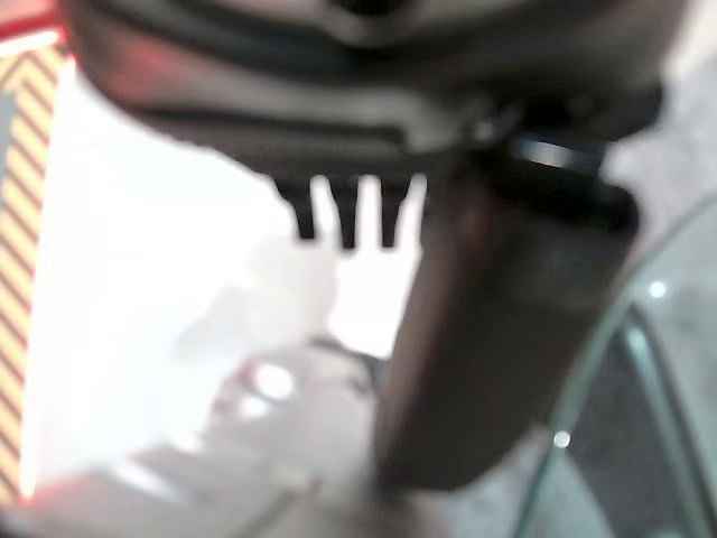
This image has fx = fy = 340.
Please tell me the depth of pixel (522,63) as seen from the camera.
39 millimetres from the camera.

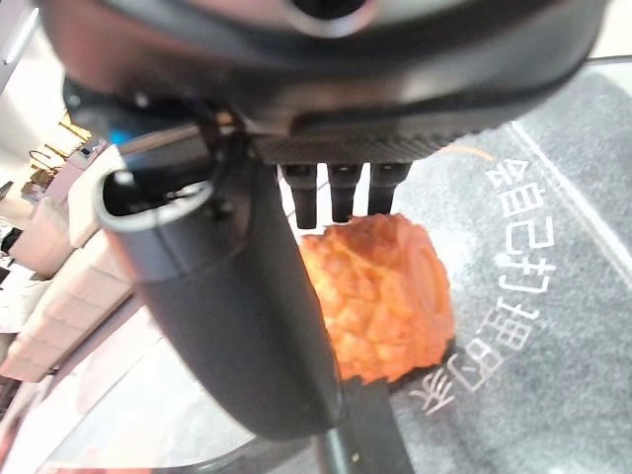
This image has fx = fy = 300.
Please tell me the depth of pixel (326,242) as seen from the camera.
114 millimetres from the camera.

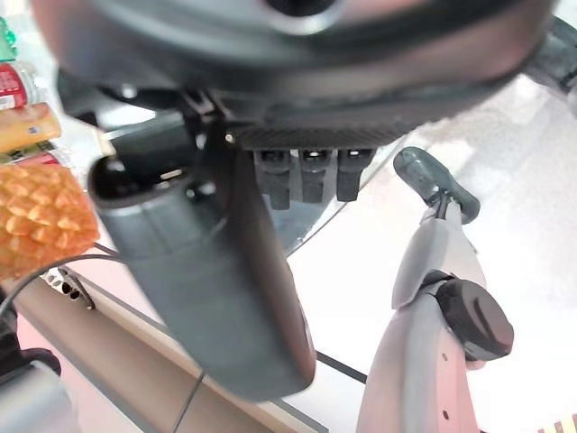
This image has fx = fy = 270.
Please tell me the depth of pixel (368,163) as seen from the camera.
129 millimetres from the camera.

